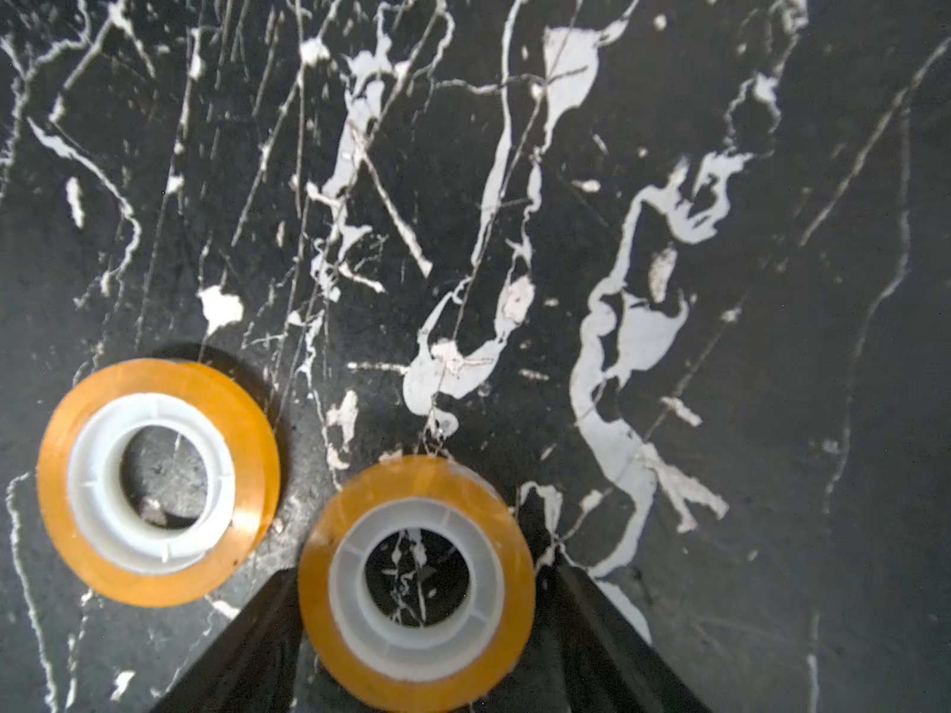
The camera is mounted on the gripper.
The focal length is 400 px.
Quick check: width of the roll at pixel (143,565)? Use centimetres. ~5.6 centimetres.
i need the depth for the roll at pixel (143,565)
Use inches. ~3.7 inches.
